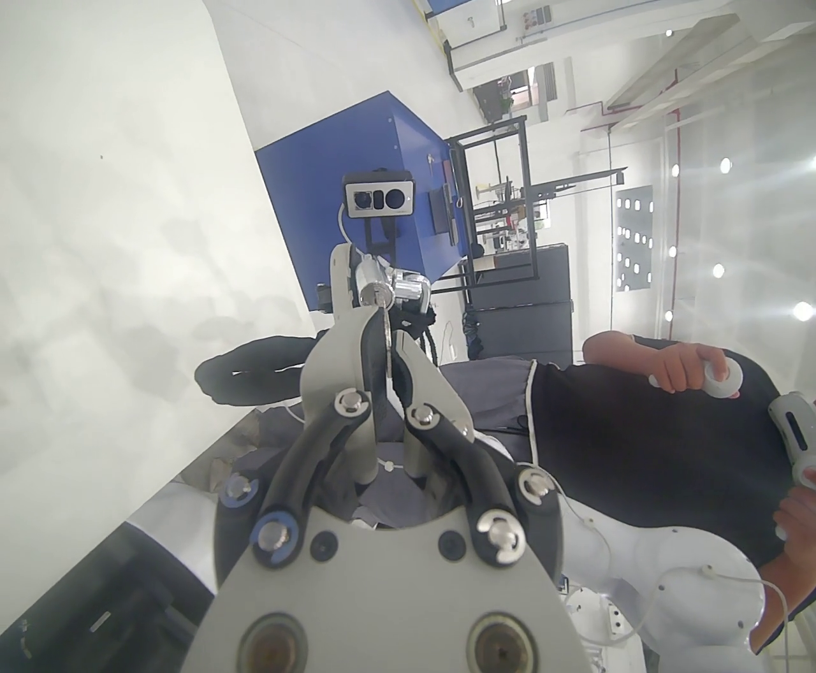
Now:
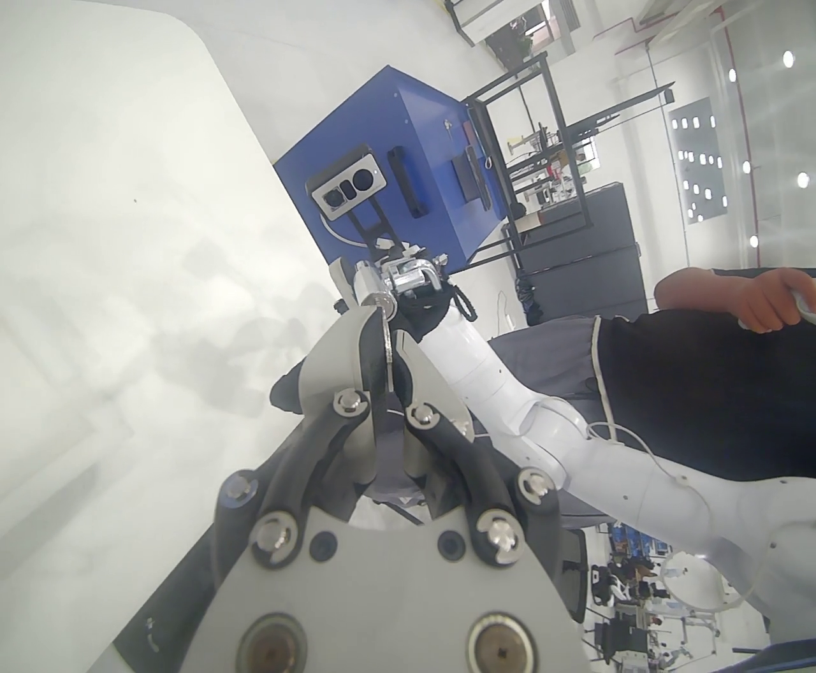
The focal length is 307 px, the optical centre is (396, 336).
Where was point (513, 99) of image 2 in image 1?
[488, 149]
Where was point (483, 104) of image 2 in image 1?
[462, 148]
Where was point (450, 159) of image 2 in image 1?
[427, 191]
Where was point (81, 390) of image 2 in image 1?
[2, 352]
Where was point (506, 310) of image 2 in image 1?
[451, 340]
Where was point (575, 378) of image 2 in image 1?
[509, 414]
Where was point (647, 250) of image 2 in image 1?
[579, 308]
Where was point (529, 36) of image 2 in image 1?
[511, 95]
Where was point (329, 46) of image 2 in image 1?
[328, 53]
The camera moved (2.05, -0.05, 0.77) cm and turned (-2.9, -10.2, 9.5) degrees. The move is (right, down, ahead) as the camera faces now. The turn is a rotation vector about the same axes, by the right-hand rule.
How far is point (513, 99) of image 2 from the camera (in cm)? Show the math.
Match in image 1: (488, 149)
Lens distortion: too large to triangulate
Depth ~ 477.6 cm
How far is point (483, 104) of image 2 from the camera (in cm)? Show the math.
Match in image 1: (462, 148)
Lens distortion: too large to triangulate
Depth ~ 156.0 cm
